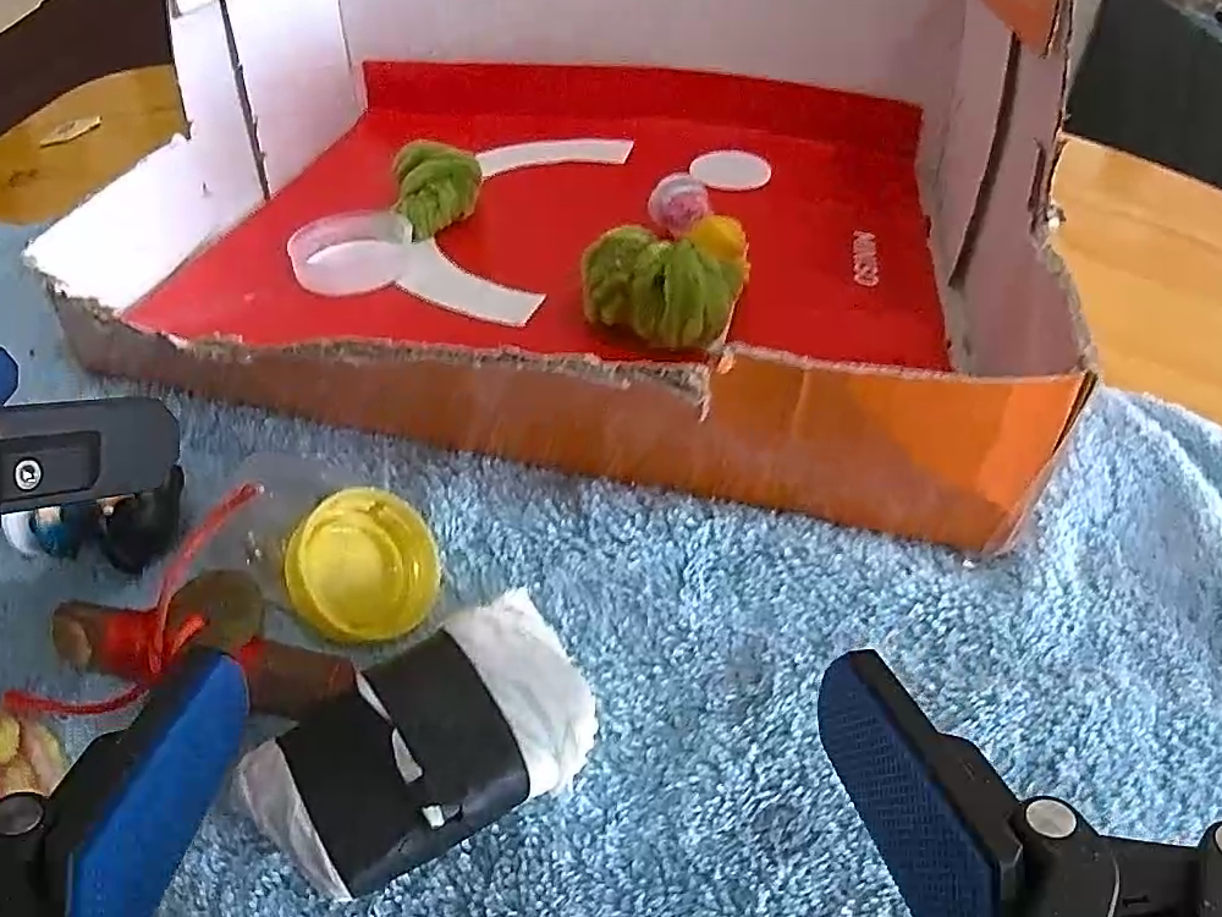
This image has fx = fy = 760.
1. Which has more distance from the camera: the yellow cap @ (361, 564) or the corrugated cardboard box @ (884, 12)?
corrugated cardboard box
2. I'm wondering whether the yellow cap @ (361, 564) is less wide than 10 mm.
No
